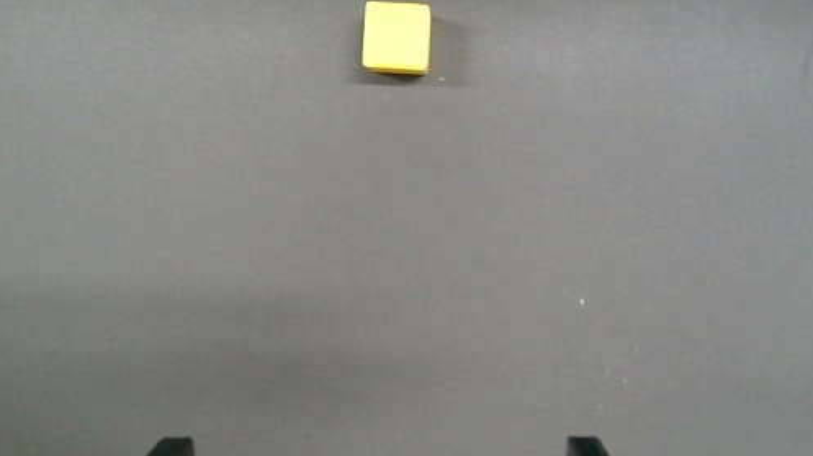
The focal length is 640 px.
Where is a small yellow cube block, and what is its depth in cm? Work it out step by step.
Pixel: (396, 33)
Endpoints: (394, 72), (399, 3)
Apparent span = sqrt((399 - 394)^2 + (72 - 3)^2) = 69 px
Actual span ≈ 5.2 cm
Distance = focal length * actual span / apparent span = 640 * 5.2 / 69 = 48.2 cm
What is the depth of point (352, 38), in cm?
53.9
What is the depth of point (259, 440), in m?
0.610
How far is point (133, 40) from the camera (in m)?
0.549
